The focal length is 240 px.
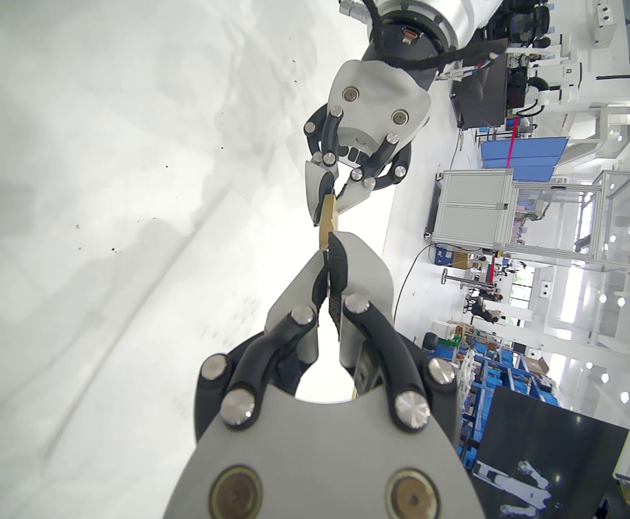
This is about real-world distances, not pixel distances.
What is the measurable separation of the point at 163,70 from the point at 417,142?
2691mm

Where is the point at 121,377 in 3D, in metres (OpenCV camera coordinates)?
(-0.173, 0.113, 0.191)

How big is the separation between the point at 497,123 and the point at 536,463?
4051 millimetres

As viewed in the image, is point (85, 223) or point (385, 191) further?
point (385, 191)

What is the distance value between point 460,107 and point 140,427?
4.404 m

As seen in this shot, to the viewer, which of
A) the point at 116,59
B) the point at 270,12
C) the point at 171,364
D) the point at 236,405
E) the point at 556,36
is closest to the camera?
the point at 236,405

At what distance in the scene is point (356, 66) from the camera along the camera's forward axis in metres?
0.181

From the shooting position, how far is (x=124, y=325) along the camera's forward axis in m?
0.191

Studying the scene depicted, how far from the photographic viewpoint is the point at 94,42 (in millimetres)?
149

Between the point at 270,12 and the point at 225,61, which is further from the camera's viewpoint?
the point at 270,12

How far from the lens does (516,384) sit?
144.89 inches

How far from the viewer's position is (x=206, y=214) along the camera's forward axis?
9.22 inches

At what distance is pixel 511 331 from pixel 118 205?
7.441 m

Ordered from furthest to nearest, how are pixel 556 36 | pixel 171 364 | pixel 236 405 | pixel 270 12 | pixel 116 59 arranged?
pixel 556 36 → pixel 270 12 → pixel 171 364 → pixel 116 59 → pixel 236 405

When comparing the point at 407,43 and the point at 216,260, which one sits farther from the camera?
the point at 216,260

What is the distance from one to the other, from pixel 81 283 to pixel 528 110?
15.658 ft

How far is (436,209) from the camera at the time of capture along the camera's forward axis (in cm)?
324.8

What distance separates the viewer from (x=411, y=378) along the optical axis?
0.212 feet

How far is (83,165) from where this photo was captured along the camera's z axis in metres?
0.159

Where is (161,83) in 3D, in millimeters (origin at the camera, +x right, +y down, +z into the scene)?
(-134, -142, 188)

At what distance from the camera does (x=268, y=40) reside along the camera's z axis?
0.257 meters

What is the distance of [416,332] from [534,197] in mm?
2232

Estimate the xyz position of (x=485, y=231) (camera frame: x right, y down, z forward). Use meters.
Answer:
(1.949, -0.207, 2.671)
